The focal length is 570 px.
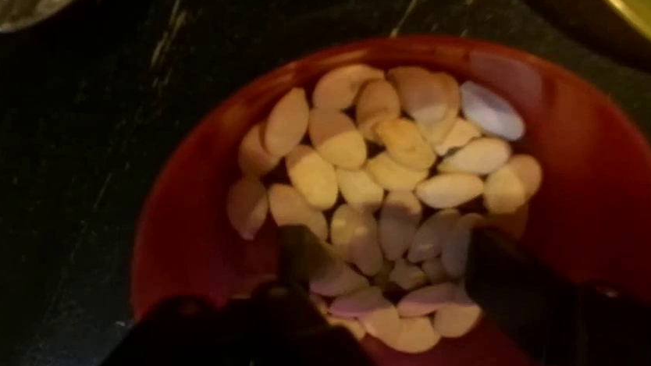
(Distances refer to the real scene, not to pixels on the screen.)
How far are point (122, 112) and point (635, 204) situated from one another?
0.14 meters

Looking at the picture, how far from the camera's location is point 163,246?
0.16 meters

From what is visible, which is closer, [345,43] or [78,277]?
[345,43]

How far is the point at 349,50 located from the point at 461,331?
9.1 cm

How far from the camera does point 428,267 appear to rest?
169mm

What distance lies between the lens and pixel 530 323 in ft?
0.44

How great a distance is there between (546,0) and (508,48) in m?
0.02

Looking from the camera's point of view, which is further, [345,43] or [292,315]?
[345,43]

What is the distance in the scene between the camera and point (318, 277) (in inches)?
6.42

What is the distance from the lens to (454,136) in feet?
0.51

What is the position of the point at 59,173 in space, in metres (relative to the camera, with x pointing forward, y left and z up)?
(0.170, 0.081, 0.003)

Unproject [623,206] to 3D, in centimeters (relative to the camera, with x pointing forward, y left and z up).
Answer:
(15.3, -7.7, -0.6)

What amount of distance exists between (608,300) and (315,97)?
0.272 ft

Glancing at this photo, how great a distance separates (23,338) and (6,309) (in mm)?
13

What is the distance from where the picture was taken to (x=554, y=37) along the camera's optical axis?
15.4 centimetres

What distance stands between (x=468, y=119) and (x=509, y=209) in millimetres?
29

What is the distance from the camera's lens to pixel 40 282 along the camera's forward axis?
0.604ft

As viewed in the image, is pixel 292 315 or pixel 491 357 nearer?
pixel 292 315

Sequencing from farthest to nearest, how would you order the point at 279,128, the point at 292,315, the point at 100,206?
the point at 100,206, the point at 279,128, the point at 292,315

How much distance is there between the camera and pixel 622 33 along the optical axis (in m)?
0.15

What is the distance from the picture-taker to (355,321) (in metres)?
0.17

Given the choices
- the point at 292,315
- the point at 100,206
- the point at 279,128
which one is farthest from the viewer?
the point at 100,206

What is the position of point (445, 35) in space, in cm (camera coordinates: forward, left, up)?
(14.3, -2.9, 3.6)
